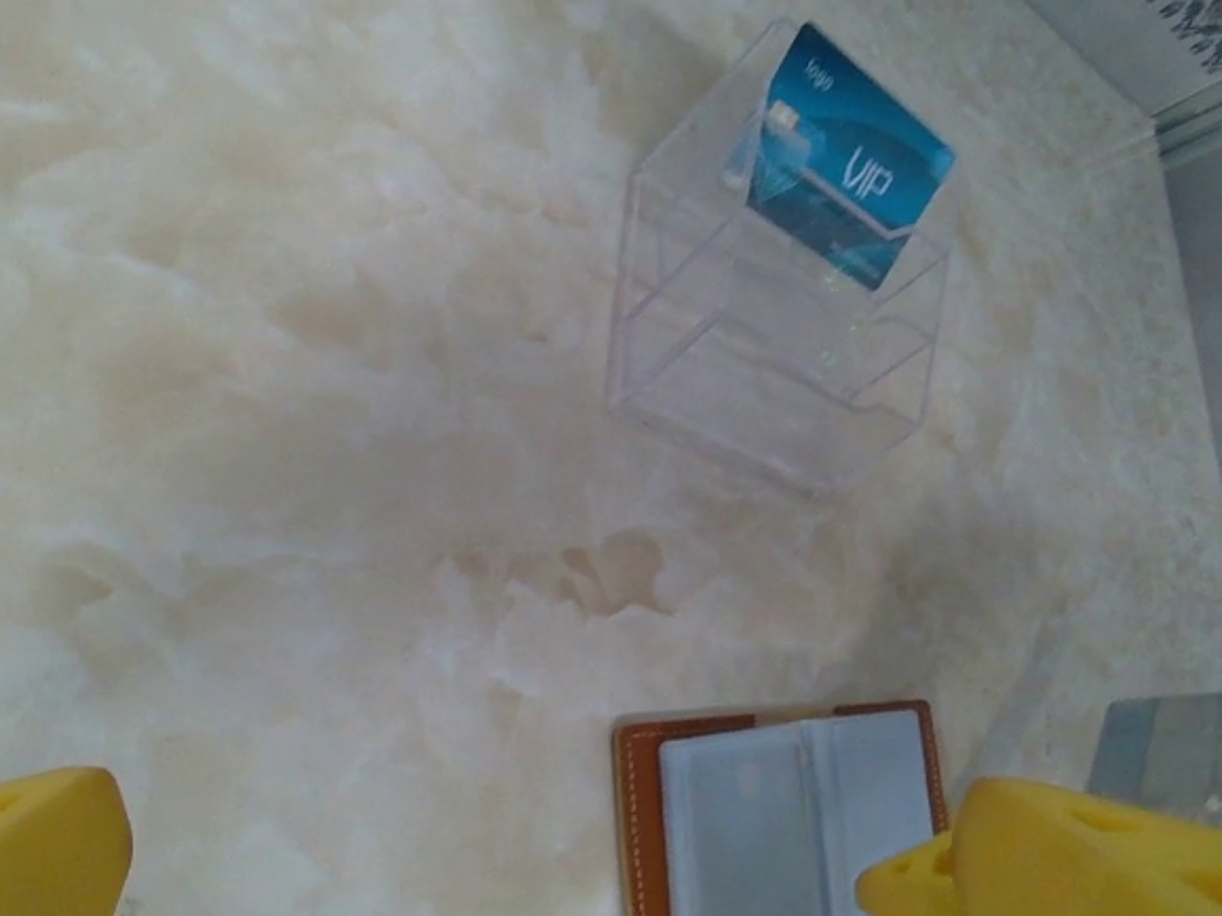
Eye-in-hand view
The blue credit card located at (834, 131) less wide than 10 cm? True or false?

true

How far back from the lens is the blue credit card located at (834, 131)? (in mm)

273 mm

